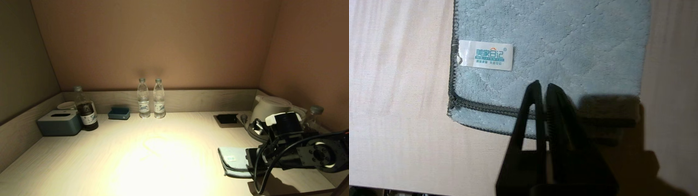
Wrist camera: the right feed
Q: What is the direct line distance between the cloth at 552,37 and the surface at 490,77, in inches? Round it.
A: 2
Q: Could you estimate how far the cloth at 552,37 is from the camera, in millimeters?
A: 159
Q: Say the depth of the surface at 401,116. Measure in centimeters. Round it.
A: 20
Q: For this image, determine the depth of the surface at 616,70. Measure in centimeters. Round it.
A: 15
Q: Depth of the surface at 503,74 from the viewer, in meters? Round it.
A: 0.16
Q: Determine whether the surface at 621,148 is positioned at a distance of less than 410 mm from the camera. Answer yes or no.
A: Yes
